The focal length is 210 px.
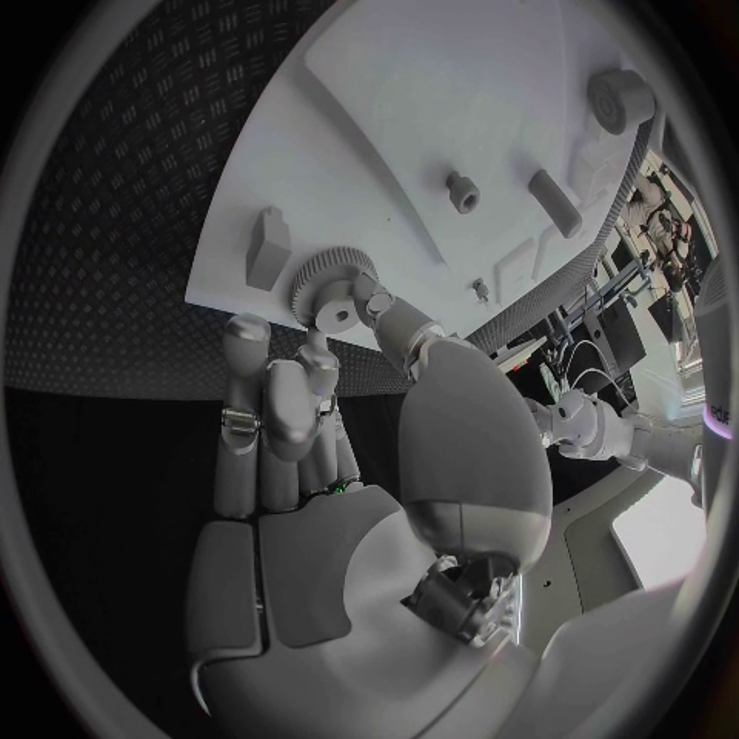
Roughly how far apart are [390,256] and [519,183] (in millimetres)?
95

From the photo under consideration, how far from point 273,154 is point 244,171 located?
13mm

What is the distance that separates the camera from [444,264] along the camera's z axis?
0.510ft

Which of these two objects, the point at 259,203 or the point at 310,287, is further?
the point at 310,287

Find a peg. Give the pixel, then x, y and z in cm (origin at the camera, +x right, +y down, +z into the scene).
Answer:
(462, 191), at (4.3, -6.2, 7.2)

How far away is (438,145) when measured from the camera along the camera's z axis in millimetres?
65

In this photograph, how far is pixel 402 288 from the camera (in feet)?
0.544

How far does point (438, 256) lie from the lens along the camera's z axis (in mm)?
145

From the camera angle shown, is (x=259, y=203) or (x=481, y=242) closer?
(x=259, y=203)

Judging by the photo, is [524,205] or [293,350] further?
[293,350]

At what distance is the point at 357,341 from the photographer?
214 mm

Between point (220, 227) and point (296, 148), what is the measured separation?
0.044m

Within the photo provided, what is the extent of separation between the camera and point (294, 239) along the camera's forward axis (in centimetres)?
9.6

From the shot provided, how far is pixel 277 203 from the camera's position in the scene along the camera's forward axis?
7.8 cm

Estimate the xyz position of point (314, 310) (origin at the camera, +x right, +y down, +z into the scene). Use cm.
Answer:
(-3.1, -3.0, 12.8)

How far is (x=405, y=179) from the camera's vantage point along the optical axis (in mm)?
76

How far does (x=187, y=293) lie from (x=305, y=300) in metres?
0.073

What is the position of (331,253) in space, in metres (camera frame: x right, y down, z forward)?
(-0.018, -0.053, 0.112)

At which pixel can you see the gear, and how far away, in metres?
(325, 284), 0.121 metres
